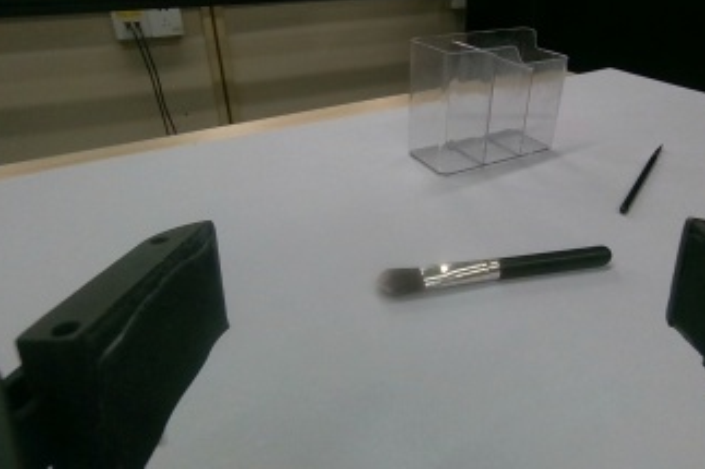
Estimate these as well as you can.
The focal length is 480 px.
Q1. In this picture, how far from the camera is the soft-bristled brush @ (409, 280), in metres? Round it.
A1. 0.26 metres

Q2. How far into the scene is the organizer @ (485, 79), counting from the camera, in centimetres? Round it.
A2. 37 centimetres

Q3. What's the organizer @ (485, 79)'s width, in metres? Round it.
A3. 0.13 metres

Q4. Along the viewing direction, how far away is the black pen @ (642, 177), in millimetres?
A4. 389 millimetres

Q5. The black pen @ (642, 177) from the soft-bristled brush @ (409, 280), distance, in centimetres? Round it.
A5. 24 centimetres

